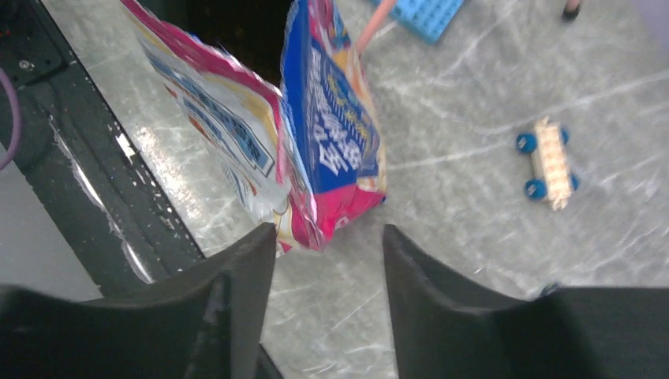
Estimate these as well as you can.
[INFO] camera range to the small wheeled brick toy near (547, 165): 17.5 inches
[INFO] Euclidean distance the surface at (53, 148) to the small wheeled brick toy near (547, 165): 24.1 inches
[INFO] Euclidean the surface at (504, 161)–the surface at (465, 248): 5.2 inches
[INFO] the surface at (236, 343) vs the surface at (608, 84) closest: The surface at (236, 343)
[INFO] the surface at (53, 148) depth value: 15.8 inches
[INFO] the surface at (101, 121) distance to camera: 16.3 inches
